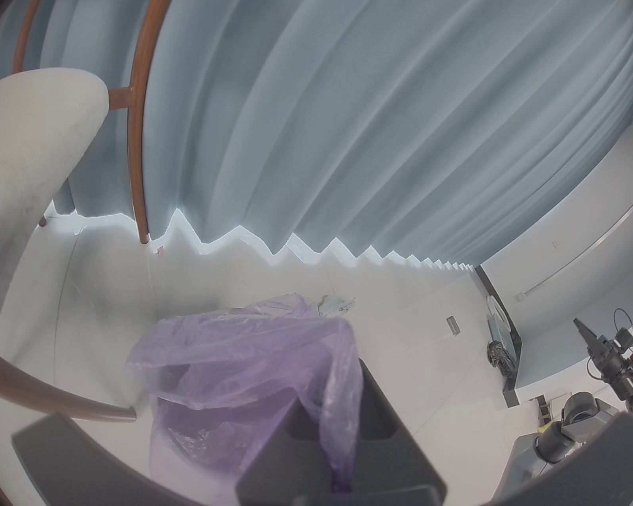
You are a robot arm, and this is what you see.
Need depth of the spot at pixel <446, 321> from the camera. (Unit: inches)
40.0
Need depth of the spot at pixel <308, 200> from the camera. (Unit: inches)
19.8
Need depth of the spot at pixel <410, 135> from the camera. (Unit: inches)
17.0
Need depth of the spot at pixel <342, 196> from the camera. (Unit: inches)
23.6
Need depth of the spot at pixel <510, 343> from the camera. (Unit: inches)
48.4
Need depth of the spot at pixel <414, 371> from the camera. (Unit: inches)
26.9
